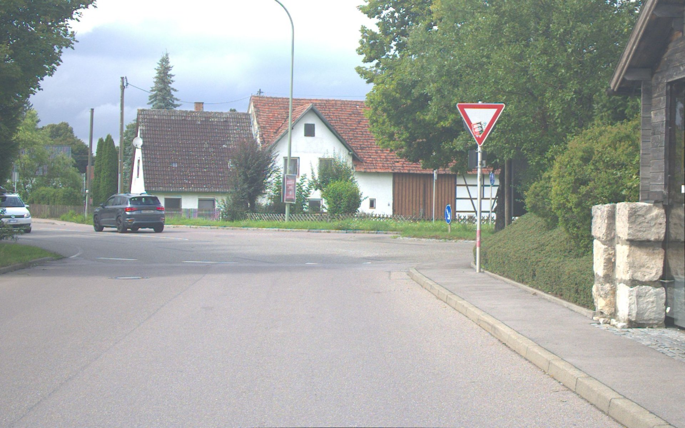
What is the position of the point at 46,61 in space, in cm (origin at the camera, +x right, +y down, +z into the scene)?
(-605, -304, 2518)

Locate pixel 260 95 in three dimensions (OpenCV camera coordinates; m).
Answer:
(-5.20, -7.45, 79.90)

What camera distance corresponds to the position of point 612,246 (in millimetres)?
13256

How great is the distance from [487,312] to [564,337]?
288cm

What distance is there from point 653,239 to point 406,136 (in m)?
26.7

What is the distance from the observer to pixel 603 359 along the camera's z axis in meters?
10.5

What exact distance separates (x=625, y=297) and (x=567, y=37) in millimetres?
9274

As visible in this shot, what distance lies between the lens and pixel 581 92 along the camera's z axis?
20905 millimetres

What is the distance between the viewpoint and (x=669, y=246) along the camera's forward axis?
1280 centimetres

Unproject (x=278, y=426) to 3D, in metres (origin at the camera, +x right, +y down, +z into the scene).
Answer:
(-0.41, 1.43, 8.14)

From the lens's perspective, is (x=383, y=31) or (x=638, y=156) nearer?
(x=638, y=156)

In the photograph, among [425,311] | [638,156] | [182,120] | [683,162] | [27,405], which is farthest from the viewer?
[182,120]

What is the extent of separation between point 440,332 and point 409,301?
13.4ft

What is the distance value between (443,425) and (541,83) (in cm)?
1635

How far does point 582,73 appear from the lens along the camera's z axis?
2357 centimetres

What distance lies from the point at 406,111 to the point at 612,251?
2642 centimetres

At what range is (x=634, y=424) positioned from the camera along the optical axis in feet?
26.0

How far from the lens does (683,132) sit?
12.8 m

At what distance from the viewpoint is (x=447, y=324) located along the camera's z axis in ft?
48.0

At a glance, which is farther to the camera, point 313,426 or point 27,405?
point 27,405

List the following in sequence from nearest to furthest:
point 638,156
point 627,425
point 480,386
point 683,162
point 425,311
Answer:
point 627,425 < point 480,386 < point 683,162 < point 638,156 < point 425,311

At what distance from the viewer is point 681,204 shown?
1282 cm
